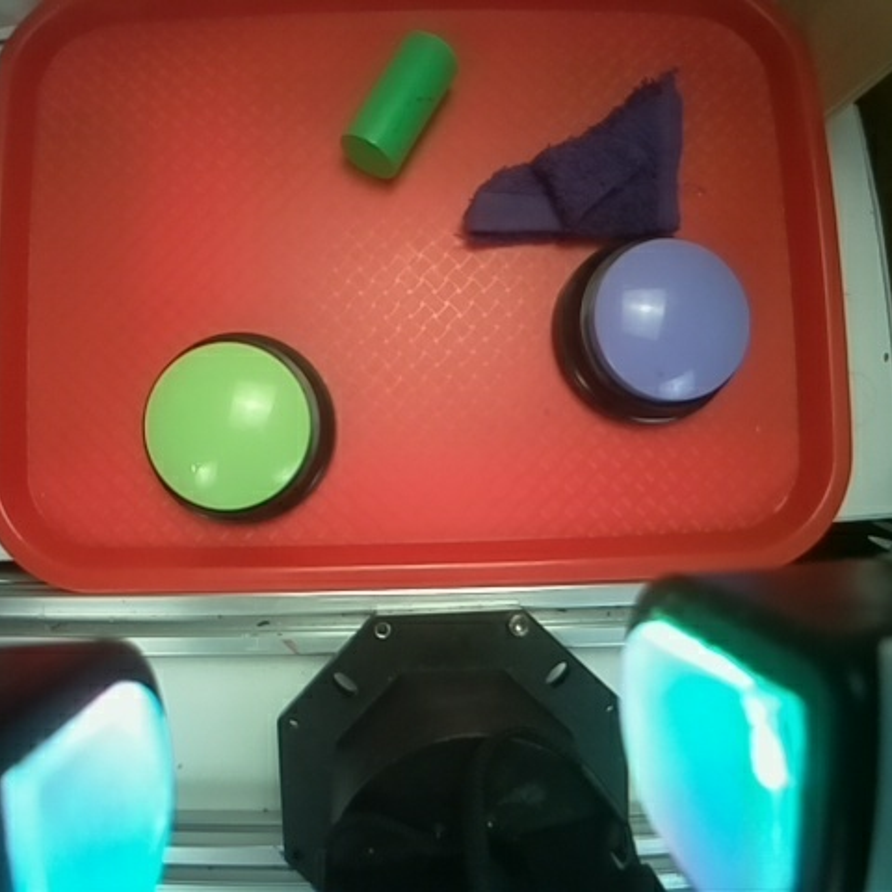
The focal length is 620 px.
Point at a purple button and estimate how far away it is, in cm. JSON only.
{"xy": [655, 322], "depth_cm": 25.5}
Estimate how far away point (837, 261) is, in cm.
28.4
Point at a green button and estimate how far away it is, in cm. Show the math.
Location: (229, 424)
Opposite edges: (144, 426), (316, 426)
Span in the image = 316 - 144 = 172 px
True span ≈ 7.1 cm
Distance = focal length × true span / span in the image = 620 × 7.1 / 172 = 25.6 cm
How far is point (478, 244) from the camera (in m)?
0.289
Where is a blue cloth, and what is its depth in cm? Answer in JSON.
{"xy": [590, 177], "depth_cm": 26.6}
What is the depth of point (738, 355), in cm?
25.5
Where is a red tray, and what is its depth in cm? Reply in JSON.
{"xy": [62, 539], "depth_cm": 27.6}
